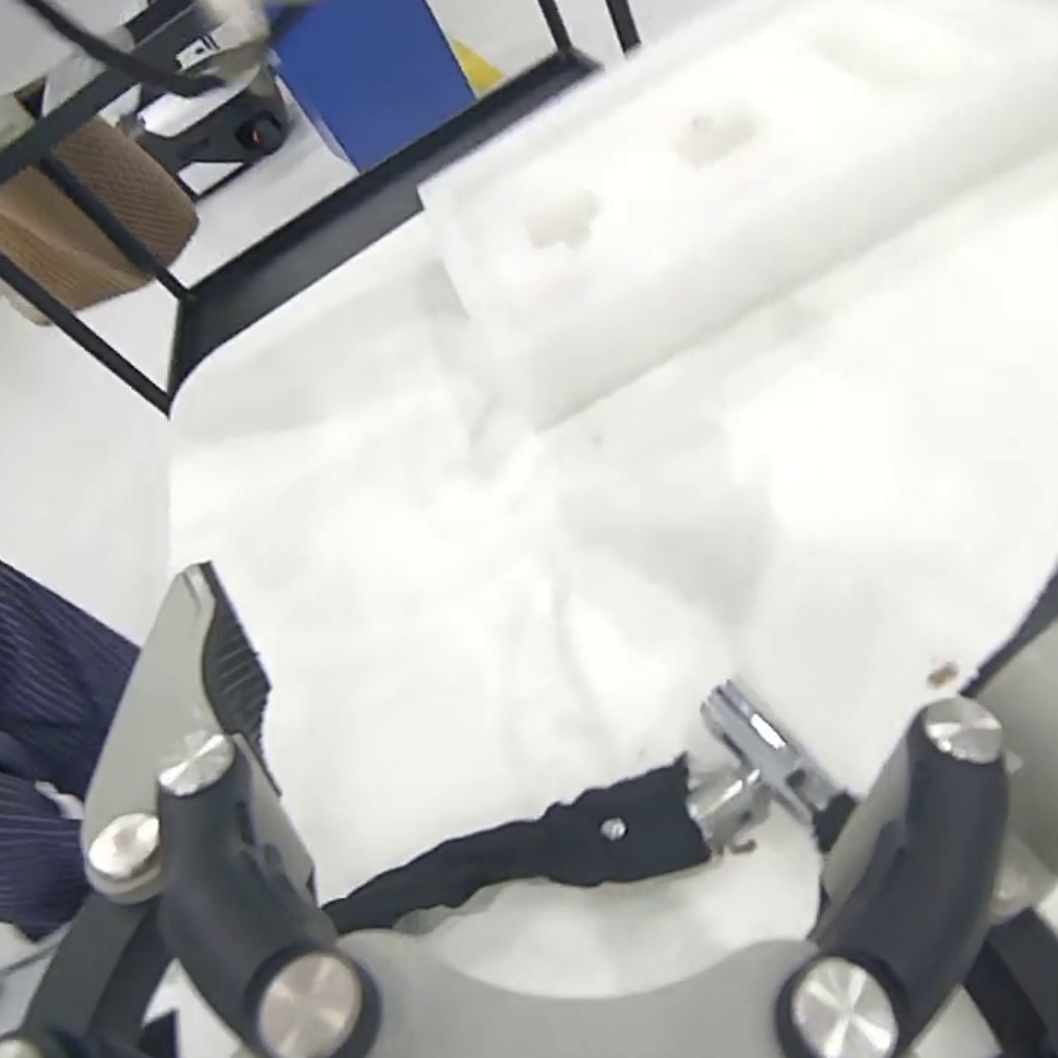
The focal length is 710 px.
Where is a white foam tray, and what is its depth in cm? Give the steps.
Pixel: (789, 129)
Opposite edges: (467, 308), (1020, 1)
Apparent size = √((1020 − 467)² + (308 − 1)²) = 633 px
Real size ≈ 29.8 cm
Distance from the camera = focal length × real size / apparent size = 710 × 29.8 / 633 = 33.4 cm
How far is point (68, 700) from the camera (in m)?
0.681
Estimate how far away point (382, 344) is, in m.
0.429
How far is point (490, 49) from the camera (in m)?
2.049
